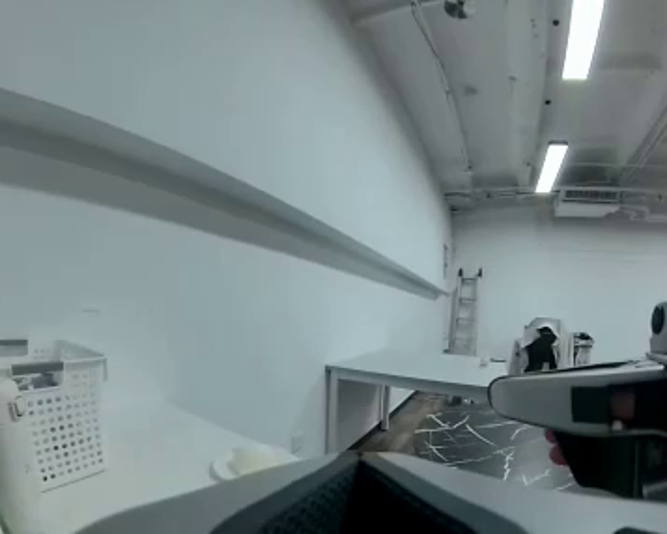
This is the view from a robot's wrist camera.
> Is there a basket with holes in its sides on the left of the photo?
Yes, a white basket with holes in its sides is on the left.
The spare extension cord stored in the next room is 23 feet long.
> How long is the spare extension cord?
The spare extension cord is 23 feet long.
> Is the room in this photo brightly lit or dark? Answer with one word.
Bright
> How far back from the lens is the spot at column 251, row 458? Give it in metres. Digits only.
0.46
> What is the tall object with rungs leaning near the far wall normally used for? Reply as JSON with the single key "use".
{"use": "climbing up to reach high places"}
